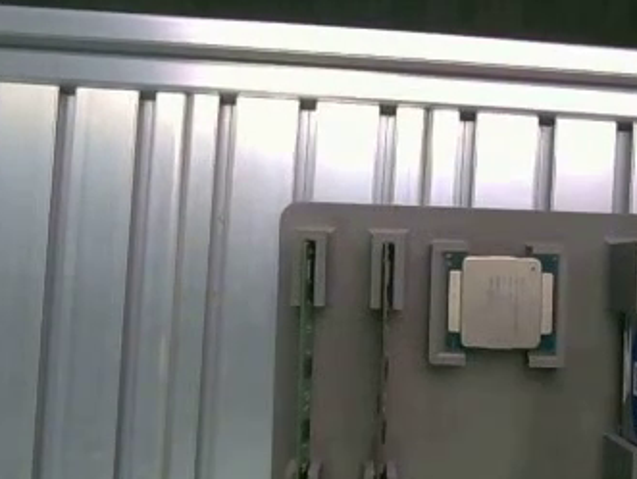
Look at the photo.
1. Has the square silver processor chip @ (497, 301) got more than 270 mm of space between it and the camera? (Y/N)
Y
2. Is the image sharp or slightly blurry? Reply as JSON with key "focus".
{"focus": "slightly blurry"}
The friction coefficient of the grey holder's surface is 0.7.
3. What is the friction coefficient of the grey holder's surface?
The friction coefficient of the grey holder's surface is 0.7.
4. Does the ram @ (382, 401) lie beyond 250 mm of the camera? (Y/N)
Y
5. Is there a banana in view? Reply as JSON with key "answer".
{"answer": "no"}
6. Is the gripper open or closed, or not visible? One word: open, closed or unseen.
unseen
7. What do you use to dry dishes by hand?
A tea towel
